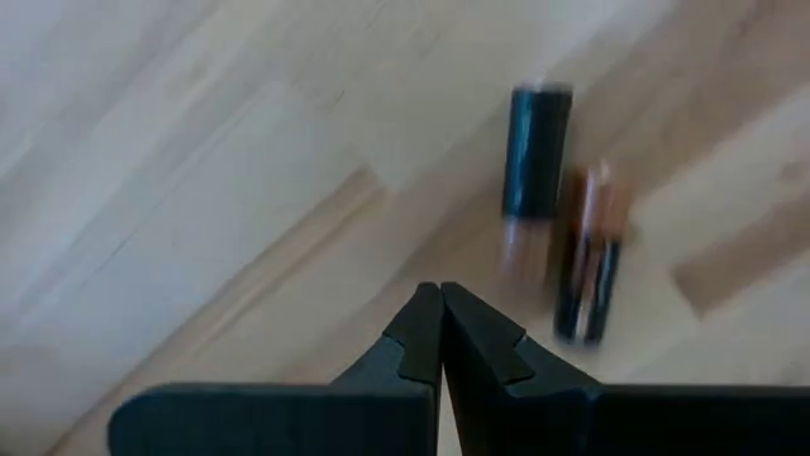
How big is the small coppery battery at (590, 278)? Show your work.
Physical size: about 5.2 cm
Edge pixels: (582, 342), (606, 162)
Size in the image = sqrt((606 - 582)^2 + (342 - 162)^2) = 182 px
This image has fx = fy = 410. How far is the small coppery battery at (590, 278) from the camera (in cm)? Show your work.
Distance from the camera = focal length * physical size / size in the image = 410 * 5.2 / 182 = 11.7 cm
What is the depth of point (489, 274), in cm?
12.1
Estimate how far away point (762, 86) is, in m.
0.10
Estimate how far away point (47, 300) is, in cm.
12.7
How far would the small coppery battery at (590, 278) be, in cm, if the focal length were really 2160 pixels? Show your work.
Distance from the camera = focal length * physical size / size in the image = 2160 * 5.2 / 182 = 61.7 cm
